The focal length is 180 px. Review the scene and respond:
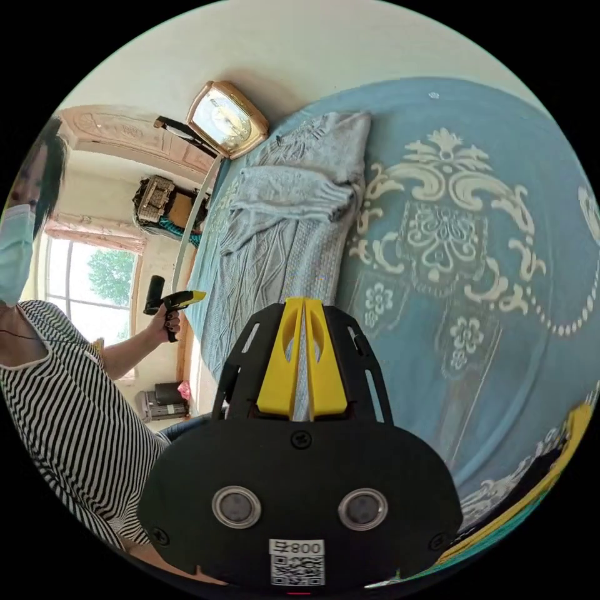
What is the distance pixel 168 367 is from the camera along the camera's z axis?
271.5 cm

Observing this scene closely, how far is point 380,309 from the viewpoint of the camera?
19.2 centimetres

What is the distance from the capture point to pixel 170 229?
5.400 feet

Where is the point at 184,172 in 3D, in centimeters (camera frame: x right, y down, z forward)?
(-118.4, -133.2, 123.3)

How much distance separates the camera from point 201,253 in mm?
692

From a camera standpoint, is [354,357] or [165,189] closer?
[354,357]

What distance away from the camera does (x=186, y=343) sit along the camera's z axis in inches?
110.40

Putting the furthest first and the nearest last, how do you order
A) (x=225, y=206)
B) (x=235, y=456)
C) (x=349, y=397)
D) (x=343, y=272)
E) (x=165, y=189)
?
(x=165, y=189)
(x=225, y=206)
(x=343, y=272)
(x=349, y=397)
(x=235, y=456)

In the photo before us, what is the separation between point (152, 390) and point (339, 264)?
417.5cm

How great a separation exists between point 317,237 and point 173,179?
218.9cm

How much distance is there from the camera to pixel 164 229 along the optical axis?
65.19 inches

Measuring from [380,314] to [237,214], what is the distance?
1.601 feet

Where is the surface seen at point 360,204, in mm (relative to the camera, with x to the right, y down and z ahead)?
(81, -140, 216)

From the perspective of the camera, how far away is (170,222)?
1.605m

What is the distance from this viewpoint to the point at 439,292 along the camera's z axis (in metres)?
0.149

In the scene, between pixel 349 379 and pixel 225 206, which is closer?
pixel 349 379

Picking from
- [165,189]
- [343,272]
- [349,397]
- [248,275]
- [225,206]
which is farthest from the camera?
[165,189]

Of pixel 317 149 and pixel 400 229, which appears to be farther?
pixel 317 149

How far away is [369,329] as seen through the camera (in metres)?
0.198

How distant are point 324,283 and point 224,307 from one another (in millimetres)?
311

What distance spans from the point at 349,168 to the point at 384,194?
0.070 metres

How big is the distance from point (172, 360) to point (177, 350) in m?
0.249

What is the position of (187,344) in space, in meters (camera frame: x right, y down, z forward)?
(-2.104, 0.715, 2.780)
